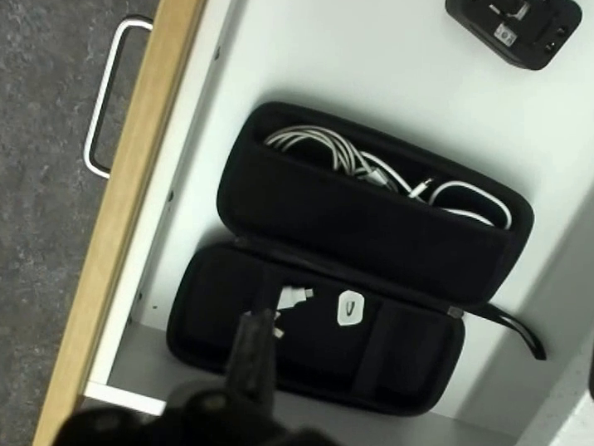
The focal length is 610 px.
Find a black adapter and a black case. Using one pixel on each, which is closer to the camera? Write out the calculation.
Black adapter: at (505, 2), depth ≈ 40.6 cm
Black case: at (335, 235), depth ≈ 47.0 cm
Comparison: 40.6 < 47.0
Answer: black adapter
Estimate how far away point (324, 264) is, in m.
0.478
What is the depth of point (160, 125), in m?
0.334
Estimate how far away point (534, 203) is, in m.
0.484
